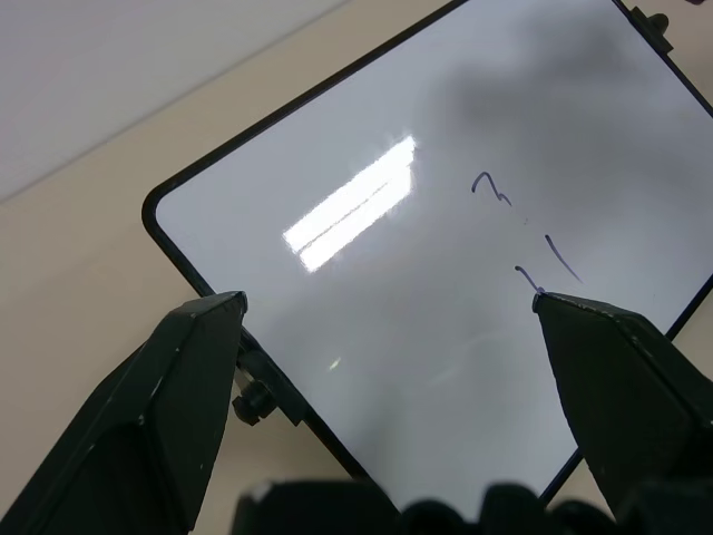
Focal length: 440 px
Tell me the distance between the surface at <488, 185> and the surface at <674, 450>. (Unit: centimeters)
13.0 cm.
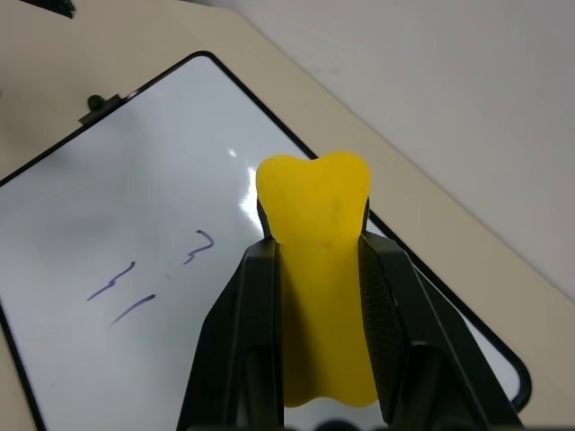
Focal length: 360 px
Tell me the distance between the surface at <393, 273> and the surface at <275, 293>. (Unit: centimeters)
2.4 cm.
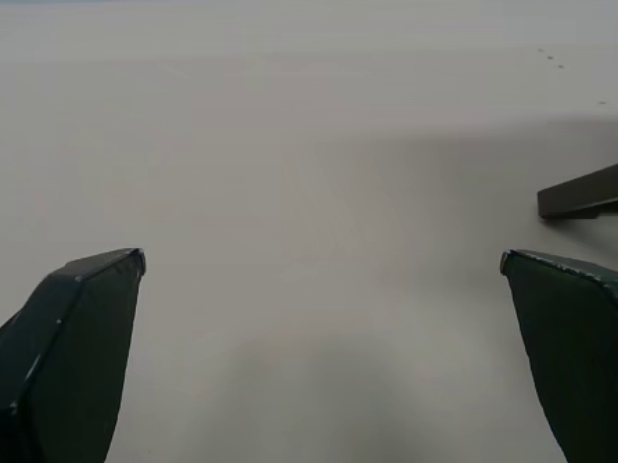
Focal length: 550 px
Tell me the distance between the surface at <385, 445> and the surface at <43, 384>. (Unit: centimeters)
8.2 cm.
